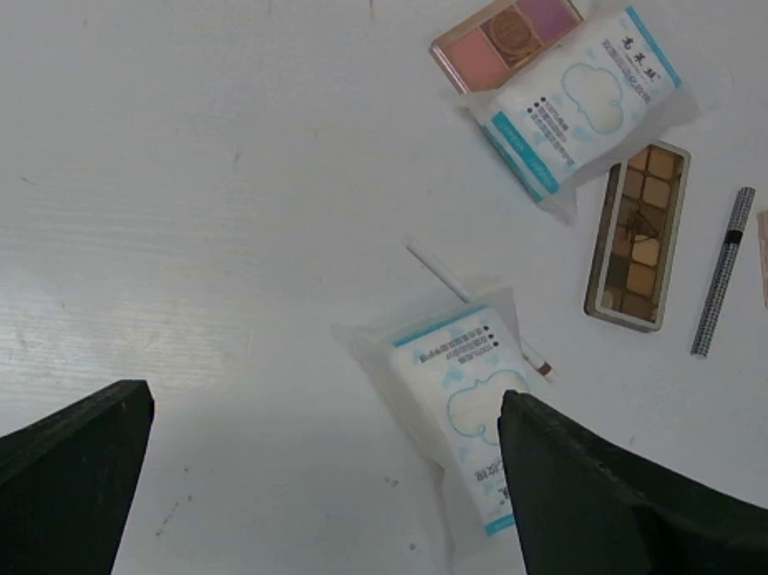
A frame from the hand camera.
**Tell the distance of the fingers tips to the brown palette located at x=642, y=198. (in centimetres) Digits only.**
36.9

